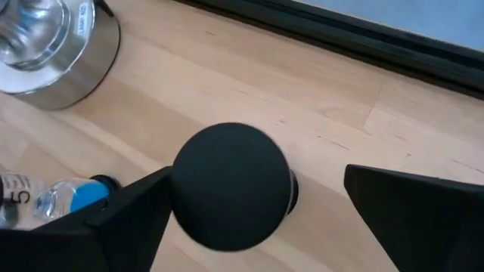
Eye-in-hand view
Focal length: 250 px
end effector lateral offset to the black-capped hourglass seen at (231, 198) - 1.4 cm to the left
